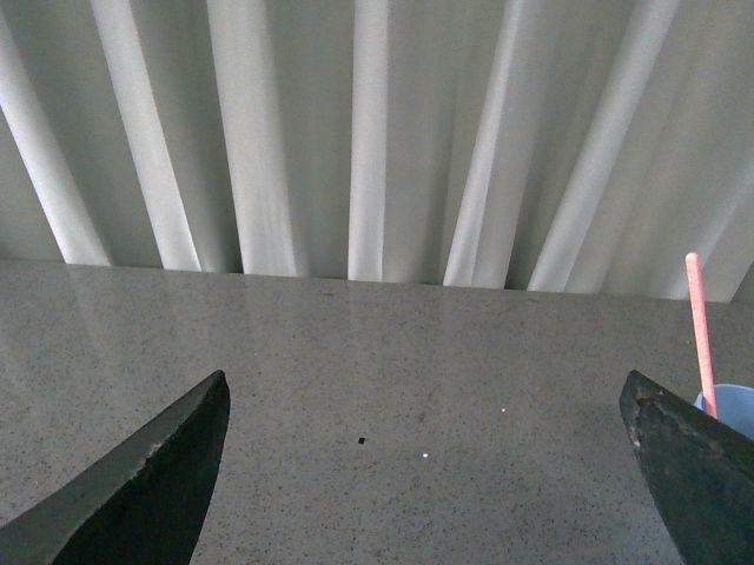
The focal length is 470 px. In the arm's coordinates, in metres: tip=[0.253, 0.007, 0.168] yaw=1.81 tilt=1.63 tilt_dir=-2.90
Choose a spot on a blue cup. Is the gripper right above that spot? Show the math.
Blue cup: pixel (734, 397)
Spot straight below the gripper: below the picture
Offset right in the picture: about 0.271 m
Offset up in the picture: about 0.203 m
Picture right, in the arm's axes = (cos(yaw), sin(yaw)) = (cos(1.81), sin(1.81)) = (-0.237, 0.972)
Picture up, in the arm's axes = (-sin(yaw), cos(yaw)) = (-0.972, -0.237)
Move = offset right * picture right + offset up * picture up = 0.271 * (-0.237, 0.972) + 0.203 * (-0.972, -0.237) = (-0.262, 0.215) m
Target = tip + move = (0.253, 0.007) + (-0.262, 0.215) = (-0.009, 0.222) m
Length of the move = sqrt((-0.262)^2 + 0.215^2) = 0.339 m
Lined up (within 0.02 m)? 0.339 >= 0.02, so no
